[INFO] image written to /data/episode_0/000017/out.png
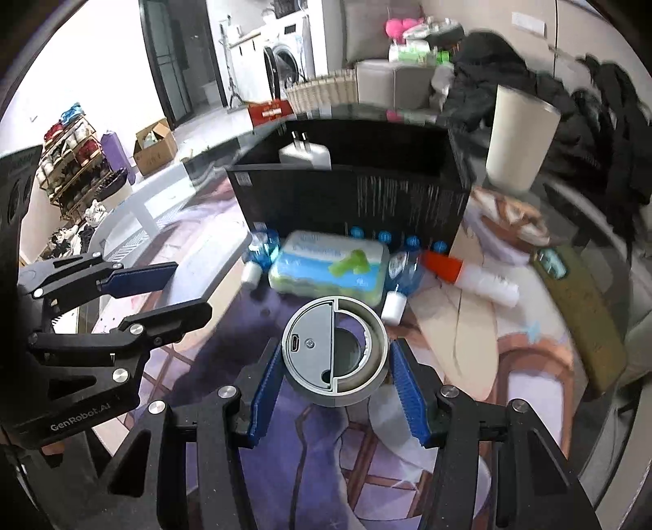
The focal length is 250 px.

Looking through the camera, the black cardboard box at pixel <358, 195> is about 16 centimetres away.
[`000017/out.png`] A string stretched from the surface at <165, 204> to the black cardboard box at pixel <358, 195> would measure 32 centimetres.
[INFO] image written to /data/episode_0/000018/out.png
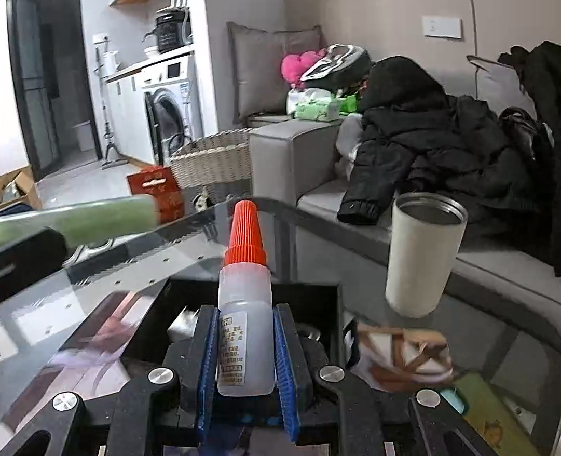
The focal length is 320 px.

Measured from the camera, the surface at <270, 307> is 11 centimetres away.
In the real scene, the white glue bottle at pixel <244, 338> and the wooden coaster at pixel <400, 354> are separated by 26 centimetres, point to point.
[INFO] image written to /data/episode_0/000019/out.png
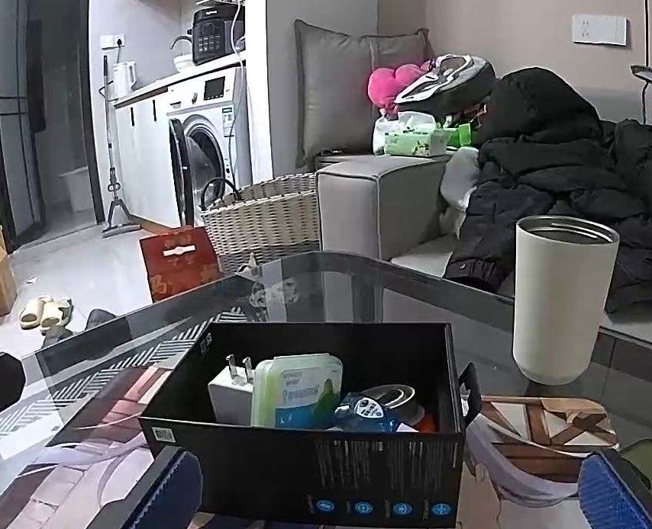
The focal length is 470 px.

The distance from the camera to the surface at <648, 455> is 23 centimetres.
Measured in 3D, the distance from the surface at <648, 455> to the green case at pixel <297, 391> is 24 centimetres.
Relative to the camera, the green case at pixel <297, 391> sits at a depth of 27 centimetres.
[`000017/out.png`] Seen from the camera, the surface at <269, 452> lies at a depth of 12 centimetres.
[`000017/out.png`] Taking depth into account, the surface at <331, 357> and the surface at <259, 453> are 8 centimetres apart.
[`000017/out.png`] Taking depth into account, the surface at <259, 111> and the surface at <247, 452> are 152 centimetres apart.
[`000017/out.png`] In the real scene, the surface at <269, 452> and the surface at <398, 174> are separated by 18 centimetres, point to point.
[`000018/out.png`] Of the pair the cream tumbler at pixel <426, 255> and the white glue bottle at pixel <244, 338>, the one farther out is the cream tumbler.
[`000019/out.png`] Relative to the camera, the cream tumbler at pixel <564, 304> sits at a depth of 32 centimetres.
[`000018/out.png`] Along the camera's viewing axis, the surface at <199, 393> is 7 centimetres out.
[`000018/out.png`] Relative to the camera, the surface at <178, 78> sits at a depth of 144 centimetres.
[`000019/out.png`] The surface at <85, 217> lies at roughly 318 centimetres from the camera.
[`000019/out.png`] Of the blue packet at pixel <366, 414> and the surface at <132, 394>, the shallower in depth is the blue packet at pixel <366, 414>.
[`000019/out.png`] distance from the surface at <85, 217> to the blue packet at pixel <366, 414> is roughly 348 centimetres
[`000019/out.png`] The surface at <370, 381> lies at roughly 33 centimetres from the camera.
